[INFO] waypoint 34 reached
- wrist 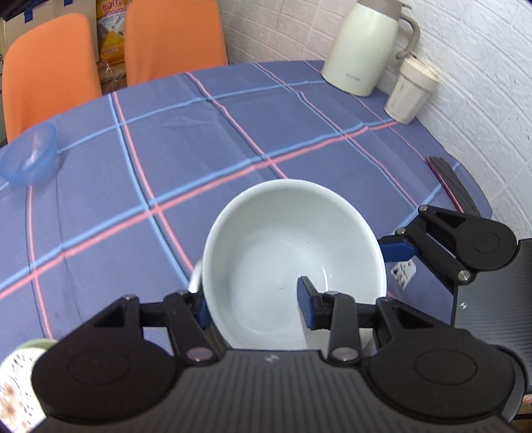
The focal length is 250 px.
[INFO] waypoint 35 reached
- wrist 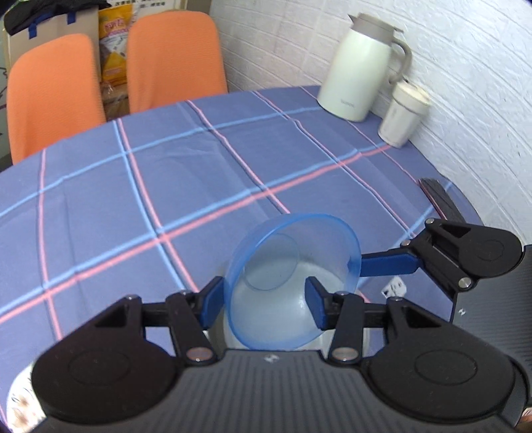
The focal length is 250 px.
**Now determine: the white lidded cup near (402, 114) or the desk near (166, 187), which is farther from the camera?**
The white lidded cup

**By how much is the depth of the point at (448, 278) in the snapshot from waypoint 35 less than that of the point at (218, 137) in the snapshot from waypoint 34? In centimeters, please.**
18.2 cm

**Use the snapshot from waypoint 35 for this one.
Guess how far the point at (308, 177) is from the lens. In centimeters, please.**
Approx. 35.3 cm

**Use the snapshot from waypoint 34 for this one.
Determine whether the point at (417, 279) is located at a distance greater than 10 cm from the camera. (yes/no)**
Yes

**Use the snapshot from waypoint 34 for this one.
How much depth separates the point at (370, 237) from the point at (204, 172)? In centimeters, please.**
Approx. 12.4 cm

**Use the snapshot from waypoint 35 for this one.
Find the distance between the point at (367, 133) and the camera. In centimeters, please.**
Approx. 49.8 cm

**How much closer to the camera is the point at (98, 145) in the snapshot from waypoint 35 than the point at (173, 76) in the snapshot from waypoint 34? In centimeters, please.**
6.3 cm

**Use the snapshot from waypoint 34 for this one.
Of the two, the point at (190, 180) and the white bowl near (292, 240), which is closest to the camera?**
The white bowl near (292, 240)

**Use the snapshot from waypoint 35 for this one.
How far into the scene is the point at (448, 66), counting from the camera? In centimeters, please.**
Approx. 35.3 cm

